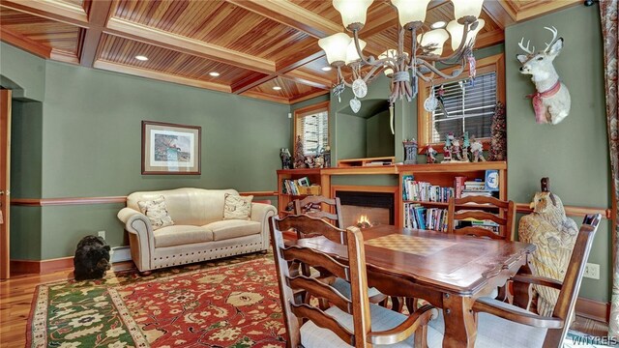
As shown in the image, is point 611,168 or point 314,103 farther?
point 314,103

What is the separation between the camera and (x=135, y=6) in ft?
8.64

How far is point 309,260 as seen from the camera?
117 centimetres

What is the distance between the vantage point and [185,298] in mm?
2852

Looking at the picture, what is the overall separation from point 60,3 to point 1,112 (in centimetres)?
167

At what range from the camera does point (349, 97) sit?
4680mm

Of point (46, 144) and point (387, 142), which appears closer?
point (46, 144)

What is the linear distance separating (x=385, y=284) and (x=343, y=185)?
3.23m

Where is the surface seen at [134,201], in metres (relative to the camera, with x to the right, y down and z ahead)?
(-2.24, 0.35, 3.99)

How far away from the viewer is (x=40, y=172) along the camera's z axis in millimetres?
3641

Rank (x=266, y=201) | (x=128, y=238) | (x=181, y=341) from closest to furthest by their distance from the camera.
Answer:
1. (x=181, y=341)
2. (x=128, y=238)
3. (x=266, y=201)

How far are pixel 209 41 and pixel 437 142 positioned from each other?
2.81m

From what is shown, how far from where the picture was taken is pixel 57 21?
278 cm

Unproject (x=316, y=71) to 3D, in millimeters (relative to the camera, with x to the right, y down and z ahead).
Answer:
(100, -1418, 4270)

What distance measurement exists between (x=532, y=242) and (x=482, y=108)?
147cm

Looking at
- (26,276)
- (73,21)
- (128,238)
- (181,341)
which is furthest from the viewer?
(128,238)

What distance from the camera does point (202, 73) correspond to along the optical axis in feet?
14.6

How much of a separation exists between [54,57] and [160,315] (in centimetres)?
329

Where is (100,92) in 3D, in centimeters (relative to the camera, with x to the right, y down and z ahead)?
(-274, -107, 405)

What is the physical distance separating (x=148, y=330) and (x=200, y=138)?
10.3 feet

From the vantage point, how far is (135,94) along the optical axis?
432cm

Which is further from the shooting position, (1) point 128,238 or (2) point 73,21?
(1) point 128,238

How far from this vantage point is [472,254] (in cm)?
160
